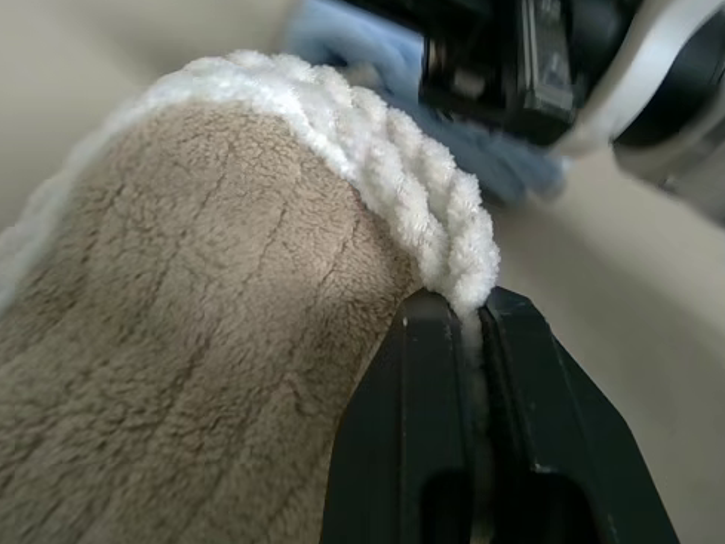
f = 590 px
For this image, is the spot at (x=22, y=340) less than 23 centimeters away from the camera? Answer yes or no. Yes.
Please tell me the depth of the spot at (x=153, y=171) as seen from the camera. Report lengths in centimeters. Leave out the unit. 10.2
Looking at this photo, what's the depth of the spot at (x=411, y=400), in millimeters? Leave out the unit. 65
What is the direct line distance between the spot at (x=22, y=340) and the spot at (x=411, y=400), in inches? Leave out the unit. 2.5
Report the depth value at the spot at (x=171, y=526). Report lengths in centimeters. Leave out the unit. 8.1
